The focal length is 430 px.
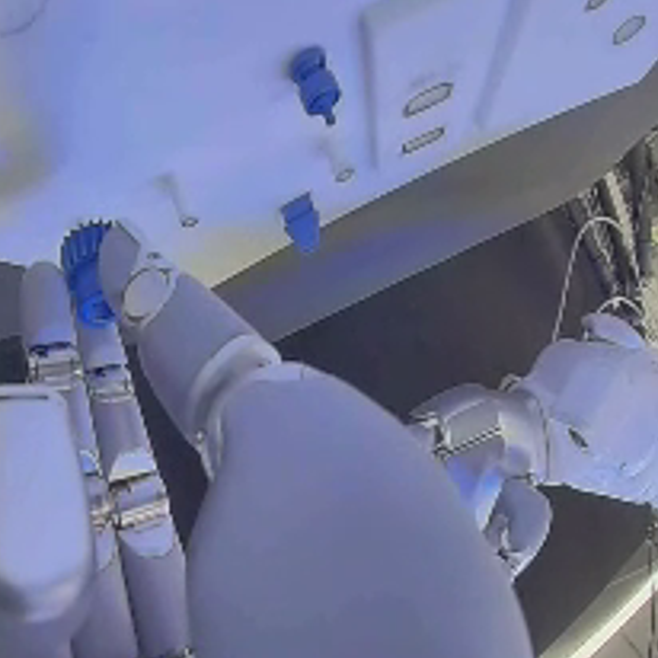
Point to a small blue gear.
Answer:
(87, 250)

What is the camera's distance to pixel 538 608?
1.202m

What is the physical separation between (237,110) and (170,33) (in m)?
0.047

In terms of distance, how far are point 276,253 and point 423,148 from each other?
131 mm

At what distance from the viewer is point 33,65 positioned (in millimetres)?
87

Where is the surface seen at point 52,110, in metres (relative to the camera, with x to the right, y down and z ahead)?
(-0.076, -0.055, 0.103)

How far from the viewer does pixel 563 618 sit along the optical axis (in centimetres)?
122.9

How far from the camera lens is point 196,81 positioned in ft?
0.419

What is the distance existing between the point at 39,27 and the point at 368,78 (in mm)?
120

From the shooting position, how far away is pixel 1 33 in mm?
73

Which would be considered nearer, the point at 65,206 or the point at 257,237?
the point at 65,206

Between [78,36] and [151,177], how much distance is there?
74 millimetres

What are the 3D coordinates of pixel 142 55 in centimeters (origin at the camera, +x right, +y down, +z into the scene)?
(-4.9, -6.4, 10.7)

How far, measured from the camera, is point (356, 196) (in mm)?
284

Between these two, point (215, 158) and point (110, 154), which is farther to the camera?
point (215, 158)

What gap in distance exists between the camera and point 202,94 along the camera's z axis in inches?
5.31

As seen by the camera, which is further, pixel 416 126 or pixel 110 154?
pixel 416 126

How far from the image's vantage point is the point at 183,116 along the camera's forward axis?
140 mm
